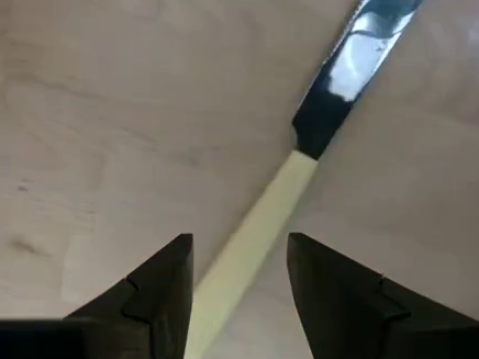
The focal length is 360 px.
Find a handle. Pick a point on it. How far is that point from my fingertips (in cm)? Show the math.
Where the fingertips would meet: at (239, 248), depth ≈ 10.9 cm
Handle: at (223, 284), depth ≈ 16.4 cm
Ahead = object depth − fingertip depth = 16.4 − 10.9 = 5.5 cm
Right of the fingertips ≈ -0.2 cm
Down from the fingertips ≈ 2.6 cm
Straight-line distance = √(ahead² + right² + down²) = √(5.5² + (-0.2)² + 2.6²) = 6.1 cm
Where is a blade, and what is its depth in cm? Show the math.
Pixel: (331, 100)
Edges: (334, 48), (374, 75)
Size in pixels = √((374 − 334)² + (75 − 48)²) = 48 px
True size ≈ 1.6 cm
Depth = focal length × true size ÷ size in pixels = 360 × 1.6 ÷ 48 = 12.0 cm
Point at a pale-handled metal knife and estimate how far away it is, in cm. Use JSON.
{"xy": [372, 34], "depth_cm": 11.2}
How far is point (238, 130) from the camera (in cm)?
13.3
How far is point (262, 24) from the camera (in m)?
0.117
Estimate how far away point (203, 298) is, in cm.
17.0
